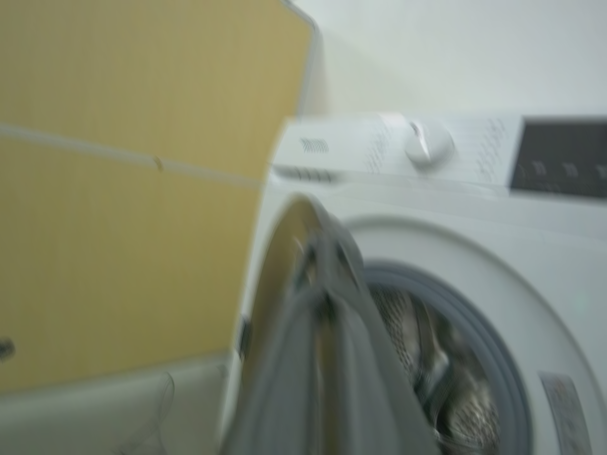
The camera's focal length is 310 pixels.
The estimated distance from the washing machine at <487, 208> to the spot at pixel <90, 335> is 107.8 centimeters.
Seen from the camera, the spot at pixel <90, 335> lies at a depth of 93.1 centimeters.
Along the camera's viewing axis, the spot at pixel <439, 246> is 37.4 centimeters out.
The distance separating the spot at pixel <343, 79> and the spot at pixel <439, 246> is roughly 95.5 centimeters.
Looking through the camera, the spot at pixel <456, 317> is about 35.5 centimeters away.
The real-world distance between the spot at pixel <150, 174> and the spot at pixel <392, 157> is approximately 77.2 centimeters.
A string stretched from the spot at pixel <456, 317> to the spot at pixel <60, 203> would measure 93.7 centimeters.
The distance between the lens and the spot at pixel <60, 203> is 81.0 centimeters.
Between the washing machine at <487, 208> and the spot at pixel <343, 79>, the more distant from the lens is the spot at pixel <343, 79>.
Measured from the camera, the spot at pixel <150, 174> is 93.4 centimeters away.
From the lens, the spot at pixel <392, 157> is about 41.9 centimeters away.
